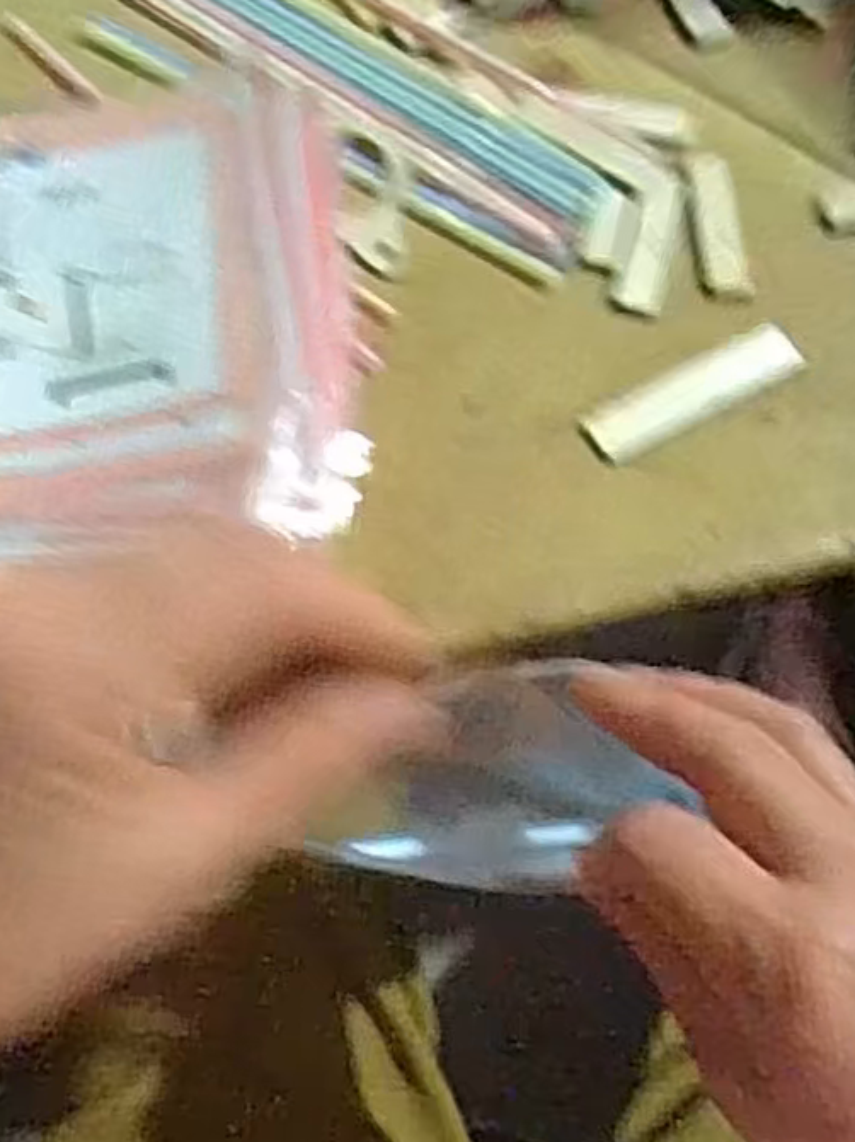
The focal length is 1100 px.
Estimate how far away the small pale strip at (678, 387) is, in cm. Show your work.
Opposite edges: (590, 445), (792, 341)
Real size ≈ 7.7 cm
Size in pixels = √((792 - 590)² + (445 - 341)²) = 227 px
Distance = focal length · real size / size in pixels = 1100 · 7.7 / 227 = 37.3 cm
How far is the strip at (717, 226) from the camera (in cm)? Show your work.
Opposite edges: (702, 151), (731, 299)
Real size ≈ 5.4 cm
Size in pixels = √((731 - 702)² + (299 - 151)²) = 151 px
Distance = focal length · real size / size in pixels = 1100 · 5.4 / 151 = 39.3 cm
